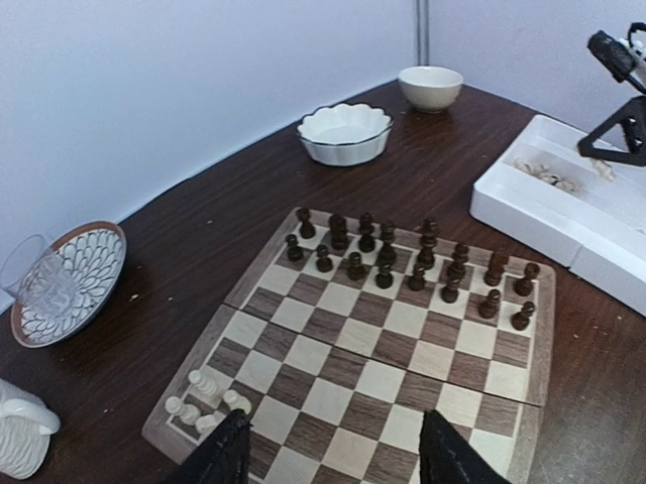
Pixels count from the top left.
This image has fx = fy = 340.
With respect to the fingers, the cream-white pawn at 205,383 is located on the left.
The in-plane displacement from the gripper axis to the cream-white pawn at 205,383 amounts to 0.10 metres to the left and 0.11 metres down.
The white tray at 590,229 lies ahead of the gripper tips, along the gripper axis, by 0.23 metres.
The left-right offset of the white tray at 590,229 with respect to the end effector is 0.29 metres to the right.
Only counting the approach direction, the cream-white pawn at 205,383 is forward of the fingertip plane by 0.11 metres.
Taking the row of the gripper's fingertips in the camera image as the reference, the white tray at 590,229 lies above it.
